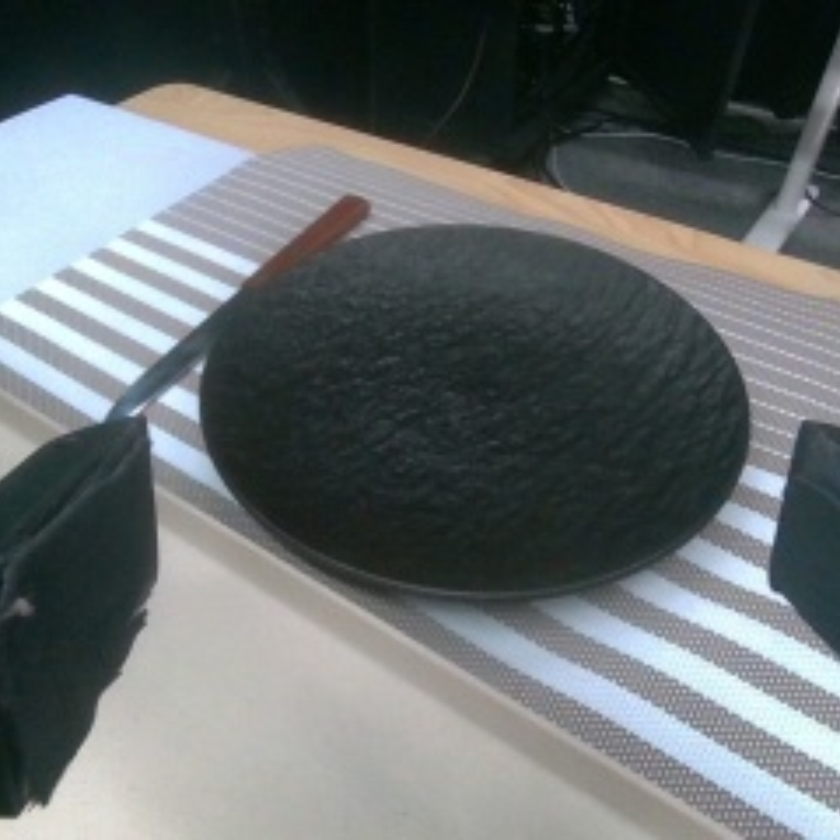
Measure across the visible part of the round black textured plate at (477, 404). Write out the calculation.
True size ≈ 20.1 cm
Edges: (204, 413), (747, 413)
Apparent size = 747 - 204 = 543 px
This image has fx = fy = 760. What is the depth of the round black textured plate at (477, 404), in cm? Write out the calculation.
Distance = focal length · true size / apparent size = 760 · 20.1 / 543 = 28.1 cm
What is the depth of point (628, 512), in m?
0.26
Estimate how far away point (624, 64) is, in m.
1.85
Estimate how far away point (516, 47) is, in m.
1.48
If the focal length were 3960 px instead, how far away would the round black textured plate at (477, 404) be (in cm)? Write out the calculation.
Distance = focal length · true size / apparent size = 3960 · 20.1 / 543 = 146.6 cm
